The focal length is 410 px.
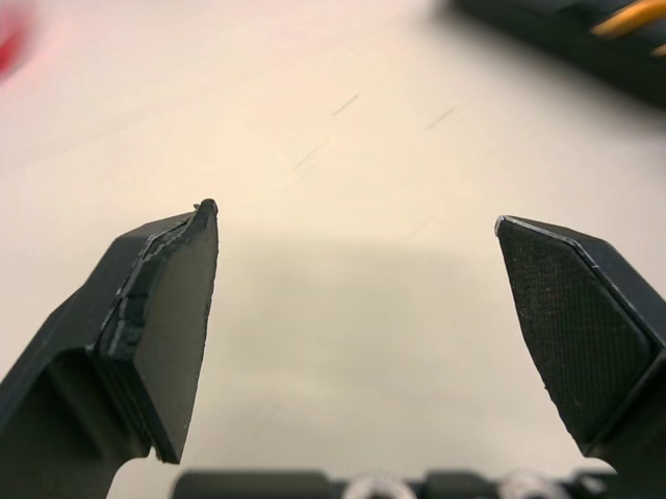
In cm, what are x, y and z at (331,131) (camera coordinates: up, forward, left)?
(5.9, 20.9, 0.0)

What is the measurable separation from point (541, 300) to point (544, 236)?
0.043 ft

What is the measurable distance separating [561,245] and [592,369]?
0.022 metres

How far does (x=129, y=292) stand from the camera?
61 millimetres

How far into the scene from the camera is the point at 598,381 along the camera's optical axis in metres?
0.065

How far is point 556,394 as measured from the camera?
0.252 ft

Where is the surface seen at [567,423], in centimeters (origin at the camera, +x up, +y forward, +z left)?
(-3.2, 7.3, -4.3)

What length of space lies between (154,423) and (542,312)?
2.90 inches

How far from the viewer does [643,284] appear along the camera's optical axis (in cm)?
6.3

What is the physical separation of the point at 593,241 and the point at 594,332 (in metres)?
0.016

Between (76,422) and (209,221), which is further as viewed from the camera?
(209,221)

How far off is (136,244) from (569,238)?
0.077m

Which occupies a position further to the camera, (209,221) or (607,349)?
(209,221)

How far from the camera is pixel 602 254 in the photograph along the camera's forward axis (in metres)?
0.069

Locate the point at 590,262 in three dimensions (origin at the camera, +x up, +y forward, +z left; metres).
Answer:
(-0.003, 0.068, -0.043)

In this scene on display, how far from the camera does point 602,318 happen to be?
0.064 meters

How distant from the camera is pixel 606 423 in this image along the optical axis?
2.52 inches

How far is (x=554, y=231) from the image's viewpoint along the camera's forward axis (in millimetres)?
79

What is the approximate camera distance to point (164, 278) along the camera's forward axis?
0.212 feet

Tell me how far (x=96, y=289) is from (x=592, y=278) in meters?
0.078
